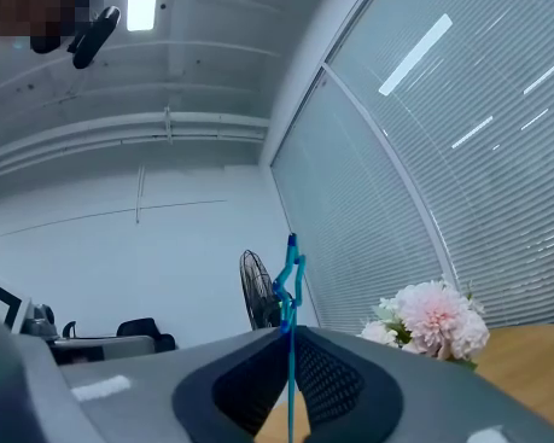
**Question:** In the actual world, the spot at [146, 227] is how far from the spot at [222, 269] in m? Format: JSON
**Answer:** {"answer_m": 0.84}

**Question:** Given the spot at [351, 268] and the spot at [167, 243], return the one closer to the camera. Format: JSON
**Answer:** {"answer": "spot at [351, 268]"}

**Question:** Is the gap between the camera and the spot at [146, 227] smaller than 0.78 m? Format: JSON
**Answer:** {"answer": false}

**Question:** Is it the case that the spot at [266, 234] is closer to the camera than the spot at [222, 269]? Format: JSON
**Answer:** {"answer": false}

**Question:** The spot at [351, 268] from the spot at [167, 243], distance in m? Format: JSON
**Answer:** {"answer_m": 1.56}

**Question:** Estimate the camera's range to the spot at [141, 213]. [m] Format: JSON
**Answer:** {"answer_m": 1.60}

